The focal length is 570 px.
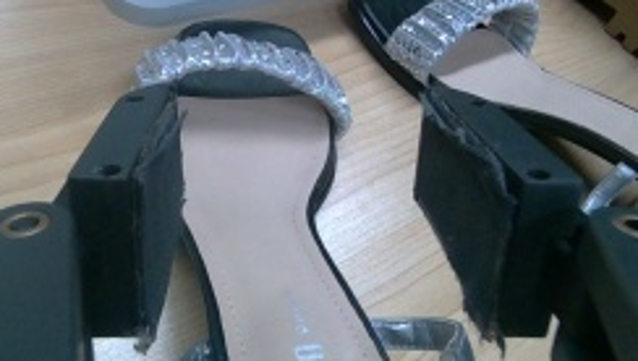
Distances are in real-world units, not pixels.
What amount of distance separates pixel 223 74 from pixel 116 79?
0.173 feet

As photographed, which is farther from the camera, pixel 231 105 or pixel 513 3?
pixel 513 3

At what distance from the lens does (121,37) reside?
270 mm

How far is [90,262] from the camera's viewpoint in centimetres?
7.9

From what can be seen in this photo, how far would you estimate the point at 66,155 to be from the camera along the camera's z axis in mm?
222

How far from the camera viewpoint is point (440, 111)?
10.6 centimetres

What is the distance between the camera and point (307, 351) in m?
0.164

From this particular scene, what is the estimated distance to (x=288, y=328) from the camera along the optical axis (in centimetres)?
16.8

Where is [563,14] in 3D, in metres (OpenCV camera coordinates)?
(0.187, -0.129, 0.447)

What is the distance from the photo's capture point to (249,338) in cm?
16.2

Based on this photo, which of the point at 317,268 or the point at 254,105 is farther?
the point at 254,105

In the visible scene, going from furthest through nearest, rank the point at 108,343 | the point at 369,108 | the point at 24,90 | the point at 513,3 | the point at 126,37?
the point at 513,3
the point at 369,108
the point at 126,37
the point at 24,90
the point at 108,343

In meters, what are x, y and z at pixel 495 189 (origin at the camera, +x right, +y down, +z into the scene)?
(0.026, 0.001, 0.087)

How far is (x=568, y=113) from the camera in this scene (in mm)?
309

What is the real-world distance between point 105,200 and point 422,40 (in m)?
0.256

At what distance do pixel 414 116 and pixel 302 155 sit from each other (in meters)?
0.092

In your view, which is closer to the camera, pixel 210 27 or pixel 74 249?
pixel 74 249

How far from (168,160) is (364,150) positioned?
0.197m

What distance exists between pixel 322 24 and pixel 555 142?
151mm

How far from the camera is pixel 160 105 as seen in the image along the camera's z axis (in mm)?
96

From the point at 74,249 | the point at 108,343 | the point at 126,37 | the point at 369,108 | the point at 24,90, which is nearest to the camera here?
the point at 74,249

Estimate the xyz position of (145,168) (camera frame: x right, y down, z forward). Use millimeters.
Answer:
(-25, -2, 80)

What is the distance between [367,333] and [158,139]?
10.9 cm
